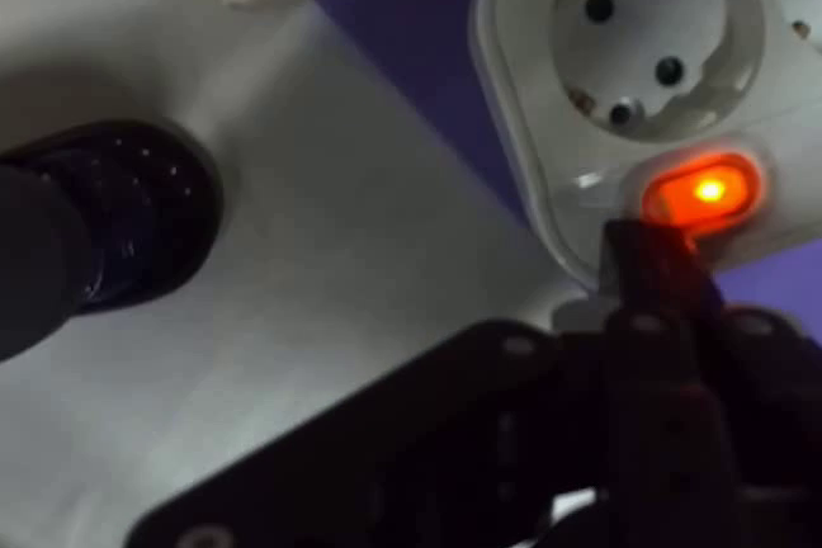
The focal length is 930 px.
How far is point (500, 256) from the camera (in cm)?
21.0
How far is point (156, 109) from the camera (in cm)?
20.1
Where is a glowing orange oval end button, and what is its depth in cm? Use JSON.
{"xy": [709, 188], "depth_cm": 17.1}
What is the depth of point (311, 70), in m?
0.203
